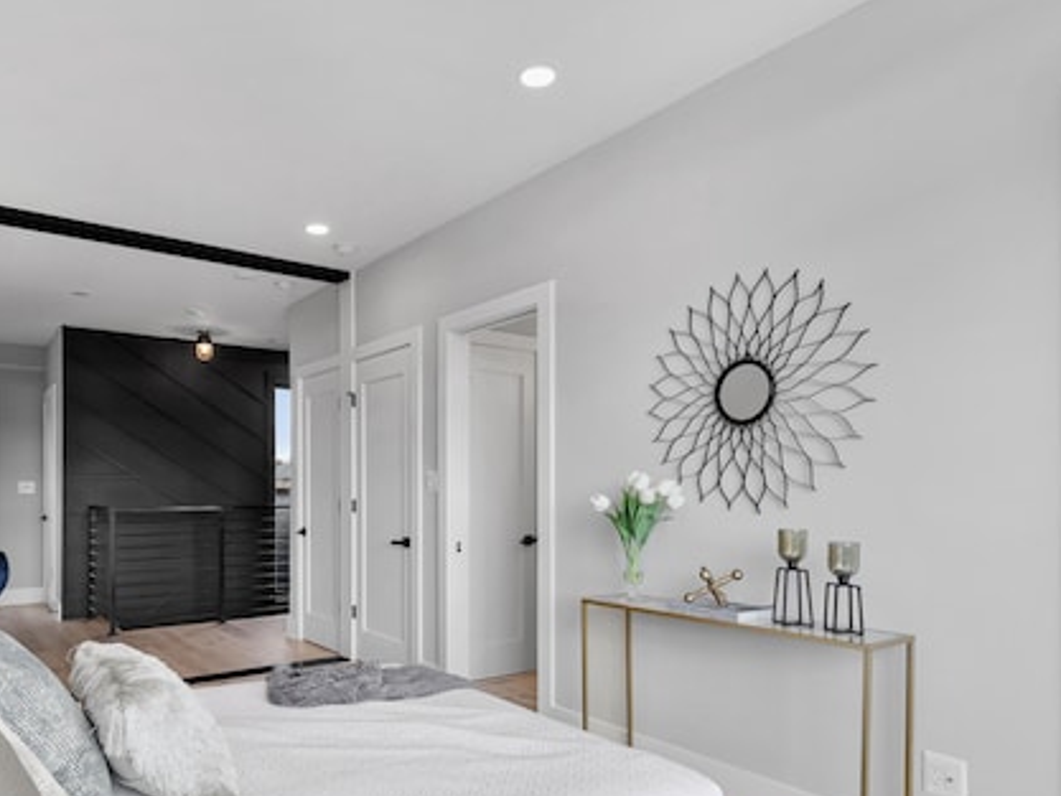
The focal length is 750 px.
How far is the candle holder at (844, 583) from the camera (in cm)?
237.0
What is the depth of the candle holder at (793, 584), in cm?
251.8
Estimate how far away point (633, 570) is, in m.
3.025
